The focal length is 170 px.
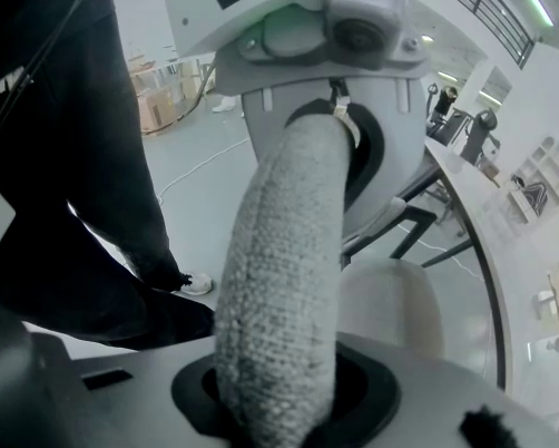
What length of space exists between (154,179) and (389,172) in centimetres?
158.8

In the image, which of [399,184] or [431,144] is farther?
[431,144]

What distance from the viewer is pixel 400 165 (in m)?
0.086

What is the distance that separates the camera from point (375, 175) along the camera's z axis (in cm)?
9.4

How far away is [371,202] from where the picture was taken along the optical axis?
10.0 cm

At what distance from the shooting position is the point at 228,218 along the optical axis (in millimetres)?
1039

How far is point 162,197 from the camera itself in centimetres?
108.9

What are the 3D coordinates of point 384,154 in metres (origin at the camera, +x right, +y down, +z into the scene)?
(0.062, -0.043, 0.086)

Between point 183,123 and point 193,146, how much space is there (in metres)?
0.743

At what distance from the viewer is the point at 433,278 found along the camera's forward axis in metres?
0.916

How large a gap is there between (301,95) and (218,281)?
0.887m

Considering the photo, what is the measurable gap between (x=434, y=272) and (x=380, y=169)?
4.793 ft

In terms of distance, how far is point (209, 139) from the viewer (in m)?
1.578

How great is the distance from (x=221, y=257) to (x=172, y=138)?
5.181 feet

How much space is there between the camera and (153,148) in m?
1.481

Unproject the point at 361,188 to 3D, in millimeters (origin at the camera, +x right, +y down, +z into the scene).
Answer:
(52, -23, 99)

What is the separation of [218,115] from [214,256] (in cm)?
200.0

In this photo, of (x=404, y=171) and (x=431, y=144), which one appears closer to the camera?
(x=404, y=171)

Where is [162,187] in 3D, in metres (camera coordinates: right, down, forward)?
(-0.898, -0.291, 1.148)

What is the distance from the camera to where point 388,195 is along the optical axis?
96mm
